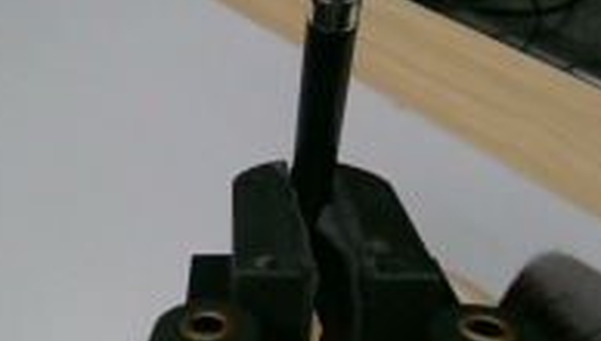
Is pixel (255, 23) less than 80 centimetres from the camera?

yes

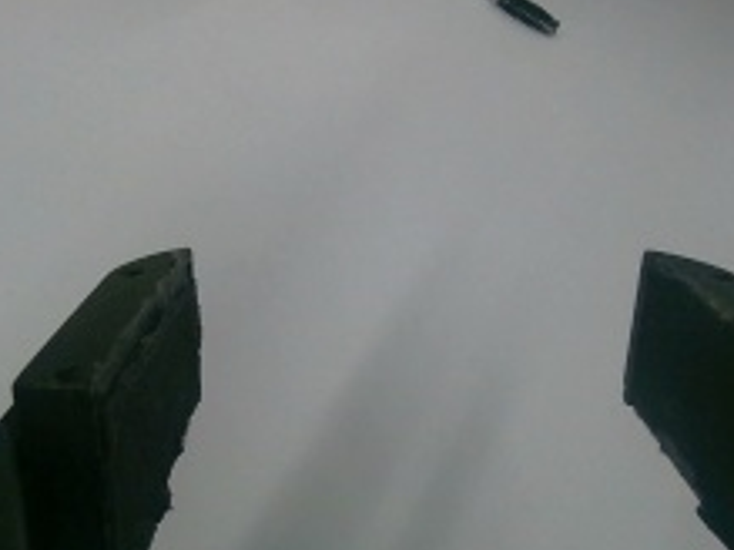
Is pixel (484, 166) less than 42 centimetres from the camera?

yes

